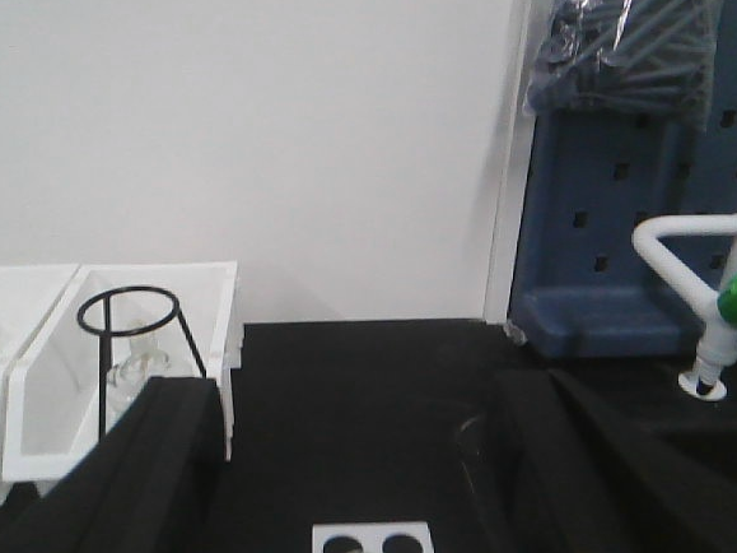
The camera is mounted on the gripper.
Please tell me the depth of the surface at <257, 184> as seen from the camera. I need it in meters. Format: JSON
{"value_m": 0.678}

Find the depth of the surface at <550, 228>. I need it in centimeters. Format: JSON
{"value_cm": 70.8}

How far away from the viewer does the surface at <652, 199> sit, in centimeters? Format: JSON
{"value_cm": 70.3}

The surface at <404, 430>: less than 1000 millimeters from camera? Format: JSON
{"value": true}

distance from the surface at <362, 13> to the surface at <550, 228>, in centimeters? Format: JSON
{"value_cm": 30.7}

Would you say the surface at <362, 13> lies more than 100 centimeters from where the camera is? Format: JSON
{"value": false}

